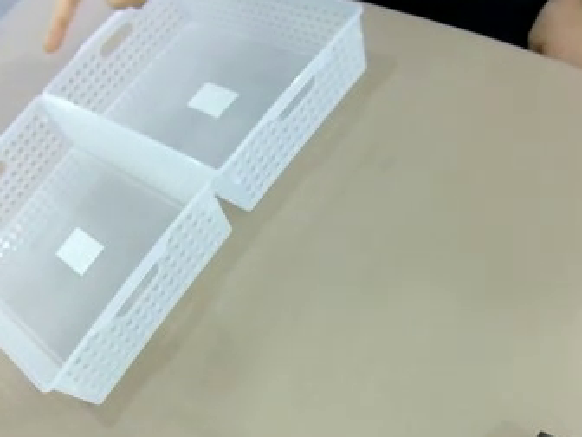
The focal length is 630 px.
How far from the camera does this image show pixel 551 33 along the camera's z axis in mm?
626

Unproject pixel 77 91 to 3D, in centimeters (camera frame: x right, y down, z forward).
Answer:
(-24.1, -14.7, 67.8)

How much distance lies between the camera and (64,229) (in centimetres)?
62.7

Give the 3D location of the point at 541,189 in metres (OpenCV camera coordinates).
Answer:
(0.201, -0.026, 0.484)

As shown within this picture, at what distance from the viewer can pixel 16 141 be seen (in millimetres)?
642

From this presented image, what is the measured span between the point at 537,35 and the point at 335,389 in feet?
1.49

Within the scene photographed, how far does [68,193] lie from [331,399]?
14.92 inches

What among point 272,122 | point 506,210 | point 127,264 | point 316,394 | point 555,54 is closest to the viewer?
point 316,394

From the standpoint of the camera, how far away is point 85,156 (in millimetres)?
676

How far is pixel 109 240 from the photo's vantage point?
59.9cm

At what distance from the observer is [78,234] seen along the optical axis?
0.62 metres

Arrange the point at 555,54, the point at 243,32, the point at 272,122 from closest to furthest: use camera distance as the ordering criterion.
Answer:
the point at 272,122
the point at 555,54
the point at 243,32

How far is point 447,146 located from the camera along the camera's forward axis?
535mm

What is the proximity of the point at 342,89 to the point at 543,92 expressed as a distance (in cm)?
18.7

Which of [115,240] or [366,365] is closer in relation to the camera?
[366,365]

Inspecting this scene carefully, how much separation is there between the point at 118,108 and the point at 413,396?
0.47 metres

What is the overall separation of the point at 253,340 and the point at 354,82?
0.27 metres

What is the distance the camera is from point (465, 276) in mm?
465

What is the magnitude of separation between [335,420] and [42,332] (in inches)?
11.91

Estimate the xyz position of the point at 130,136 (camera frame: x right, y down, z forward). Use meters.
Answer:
(-0.145, -0.076, 0.559)

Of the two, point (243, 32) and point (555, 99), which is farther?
point (243, 32)

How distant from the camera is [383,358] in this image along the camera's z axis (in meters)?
0.45

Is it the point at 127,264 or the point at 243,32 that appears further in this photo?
the point at 243,32
